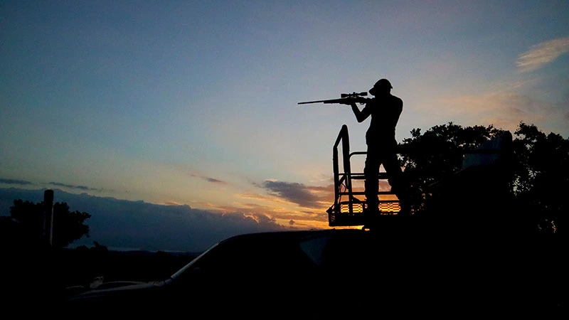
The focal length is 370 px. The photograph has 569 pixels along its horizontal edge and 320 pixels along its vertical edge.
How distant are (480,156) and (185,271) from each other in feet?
16.2

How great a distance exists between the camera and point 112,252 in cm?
3391

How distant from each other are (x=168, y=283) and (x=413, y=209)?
4.27 meters

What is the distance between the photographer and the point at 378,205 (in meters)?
5.93

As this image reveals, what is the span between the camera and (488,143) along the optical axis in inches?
235

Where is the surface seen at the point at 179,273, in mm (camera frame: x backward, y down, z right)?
(-4504, 1395, -1290)

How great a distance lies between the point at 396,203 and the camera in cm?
612

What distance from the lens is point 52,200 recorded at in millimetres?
6969

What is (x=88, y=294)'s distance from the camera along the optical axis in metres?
4.41

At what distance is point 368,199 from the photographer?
5.94 m

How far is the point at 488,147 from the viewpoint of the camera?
19.3ft

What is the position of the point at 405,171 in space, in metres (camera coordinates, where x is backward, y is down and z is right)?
(-6.38, 0.20, 2.10)

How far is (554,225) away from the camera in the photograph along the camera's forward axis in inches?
1248

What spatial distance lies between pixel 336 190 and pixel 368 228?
162 centimetres

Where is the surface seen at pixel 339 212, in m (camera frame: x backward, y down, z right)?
(-6.51, 0.93, 0.98)
